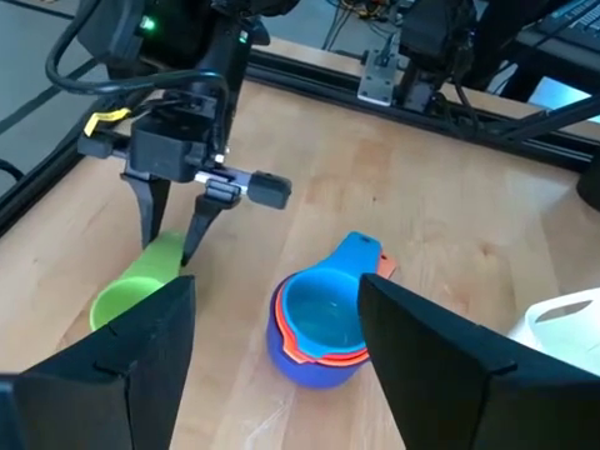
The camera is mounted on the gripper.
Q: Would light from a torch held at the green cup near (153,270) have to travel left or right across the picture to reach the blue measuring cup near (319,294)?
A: Right.
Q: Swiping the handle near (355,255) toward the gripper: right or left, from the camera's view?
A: Left.
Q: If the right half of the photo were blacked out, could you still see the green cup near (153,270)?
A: Yes.
